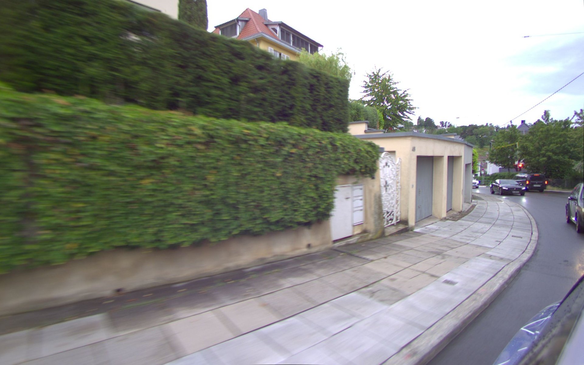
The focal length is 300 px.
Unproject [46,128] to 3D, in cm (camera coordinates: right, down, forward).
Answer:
(-224, -45, 280)

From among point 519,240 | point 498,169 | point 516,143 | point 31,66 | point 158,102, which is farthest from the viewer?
point 498,169

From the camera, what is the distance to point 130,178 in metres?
3.25

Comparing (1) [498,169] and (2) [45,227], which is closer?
(2) [45,227]

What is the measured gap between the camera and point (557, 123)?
36.7m

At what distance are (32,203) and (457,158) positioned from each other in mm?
13655

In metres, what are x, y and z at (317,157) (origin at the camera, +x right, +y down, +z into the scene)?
(0.50, -0.35, 5.12)

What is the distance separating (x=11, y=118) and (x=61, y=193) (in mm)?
733

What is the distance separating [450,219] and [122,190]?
10.1 m

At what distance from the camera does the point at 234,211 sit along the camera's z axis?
13.5 feet

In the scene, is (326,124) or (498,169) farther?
(498,169)

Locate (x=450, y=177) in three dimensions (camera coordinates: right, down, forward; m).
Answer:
(6.50, -0.08, 12.09)

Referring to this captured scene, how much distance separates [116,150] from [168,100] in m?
1.31

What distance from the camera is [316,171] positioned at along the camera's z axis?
5.07 metres

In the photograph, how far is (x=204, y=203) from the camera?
3.82 m

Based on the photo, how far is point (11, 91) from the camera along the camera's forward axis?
8.84 ft

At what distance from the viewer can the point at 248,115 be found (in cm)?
520

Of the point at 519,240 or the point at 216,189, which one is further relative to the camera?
the point at 519,240

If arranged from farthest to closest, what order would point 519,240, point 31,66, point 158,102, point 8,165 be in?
point 519,240 > point 158,102 > point 31,66 > point 8,165

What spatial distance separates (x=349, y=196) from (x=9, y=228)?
16.9 ft

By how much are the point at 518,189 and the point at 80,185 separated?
32600 millimetres

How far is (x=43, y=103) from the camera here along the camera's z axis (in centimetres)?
282

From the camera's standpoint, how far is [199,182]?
12.3 ft
